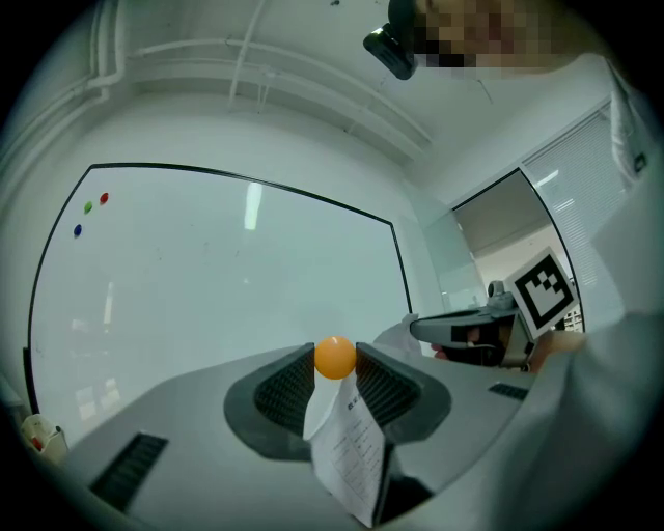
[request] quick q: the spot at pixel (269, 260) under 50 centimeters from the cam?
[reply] Yes
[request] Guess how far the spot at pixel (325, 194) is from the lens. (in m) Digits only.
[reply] 0.951
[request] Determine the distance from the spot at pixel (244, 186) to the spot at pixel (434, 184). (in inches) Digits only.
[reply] 81.4
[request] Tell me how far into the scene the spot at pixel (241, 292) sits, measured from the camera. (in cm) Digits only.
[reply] 28.4
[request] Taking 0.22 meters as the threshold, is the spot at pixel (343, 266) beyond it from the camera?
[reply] Yes
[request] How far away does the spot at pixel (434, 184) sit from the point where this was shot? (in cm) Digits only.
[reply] 159.7
